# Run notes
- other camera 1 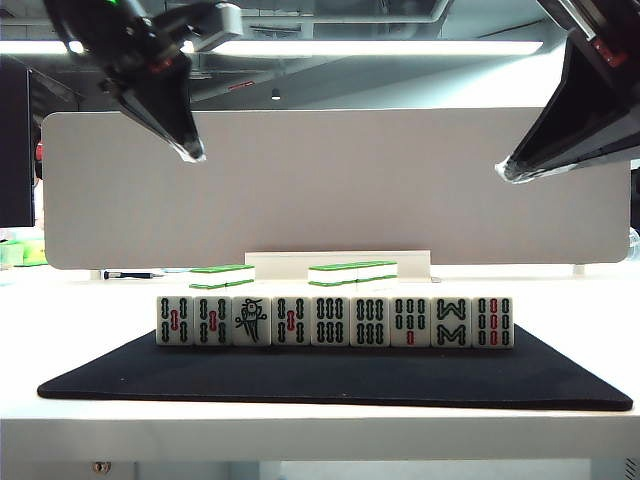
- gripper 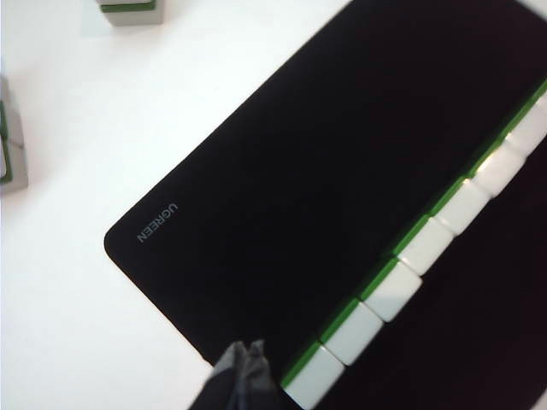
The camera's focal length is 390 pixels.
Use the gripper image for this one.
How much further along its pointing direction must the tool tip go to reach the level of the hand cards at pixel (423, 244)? Approx. 4.9 inches.
